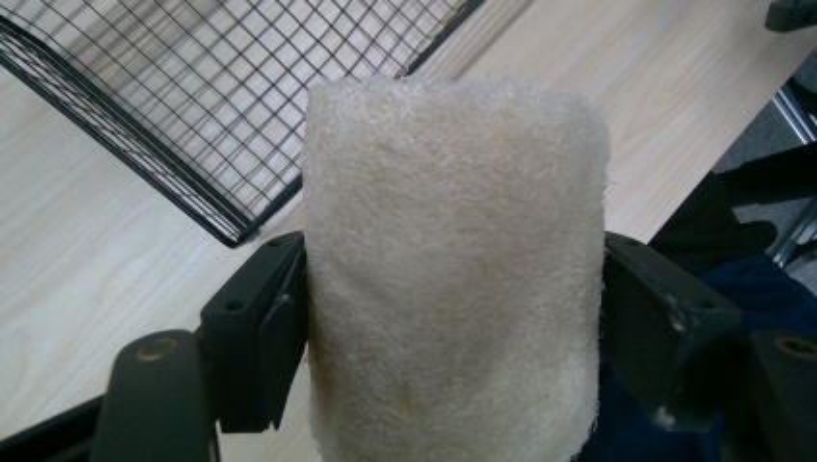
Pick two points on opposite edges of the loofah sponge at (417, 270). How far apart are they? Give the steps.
True span ~ 5.6 cm
Edge pixels: (309, 270), (600, 270)
Span in pixels = 600 - 309 = 291 px
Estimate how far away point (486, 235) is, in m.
0.07
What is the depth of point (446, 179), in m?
0.07
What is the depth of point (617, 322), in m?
0.08
